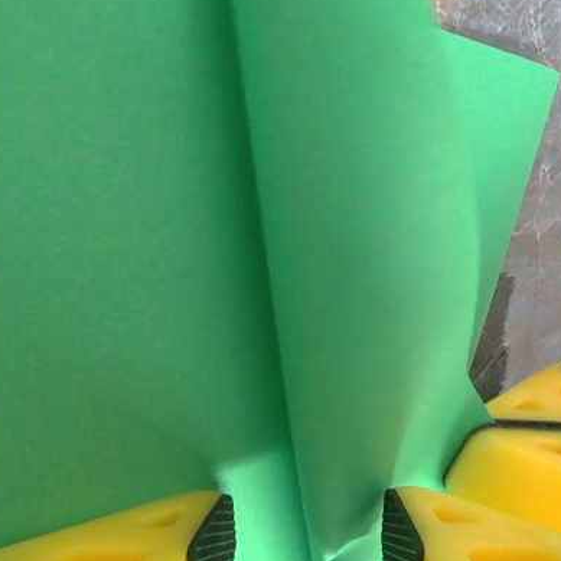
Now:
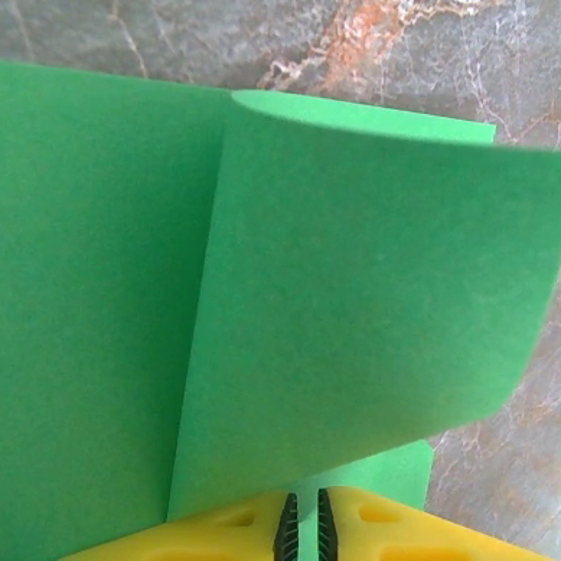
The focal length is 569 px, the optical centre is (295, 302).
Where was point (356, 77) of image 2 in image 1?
[439, 8]
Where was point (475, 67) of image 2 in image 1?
[537, 17]
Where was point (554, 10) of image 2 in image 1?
out of view
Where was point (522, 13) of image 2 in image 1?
out of view
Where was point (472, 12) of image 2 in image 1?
out of view
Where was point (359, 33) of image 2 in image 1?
out of view
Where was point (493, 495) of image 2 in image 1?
hidden
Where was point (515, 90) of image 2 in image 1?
out of view
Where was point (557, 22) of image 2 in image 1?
out of view
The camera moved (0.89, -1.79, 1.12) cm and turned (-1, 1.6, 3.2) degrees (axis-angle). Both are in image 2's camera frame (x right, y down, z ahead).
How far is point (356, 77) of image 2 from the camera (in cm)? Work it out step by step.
In image 1: (439, 8)
Lens distortion: small
Corrected for the turn = (439, 8) rotated by (1, -1.6, -3.2) degrees = (407, -10)
Disparity in y = -10 - 77 = -87 px
Pixels from centre = -10 - 302 = -312 px
Depth = (focal length × move down - pixels from centre × move ahead) / disparity = (569 × (-1.79) - (-312) × 1.12) / (-87) = (-1018.51 - (-349.44)) / (-87) = -669.07 / (-87) = 7.7 cm
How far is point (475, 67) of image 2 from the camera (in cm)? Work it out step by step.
In image 1: (537, 17)
Lens distortion: small
Corrected for the turn = (537, 17) rotated by (1, -1.6, -3.2) degrees = (504, -5)
Disparity in y = -5 - 67 = -72 px
Pixels from centre = -5 - 302 = -307 px
Depth = (focal length × move down - pixels from centre × move ahead) / disparity = (569 × (-1.79) - (-307) × 1.12) / (-72) = (-1018.51 - (-343.84)) / (-72) = -674.67 / (-72) = 9.4 cm
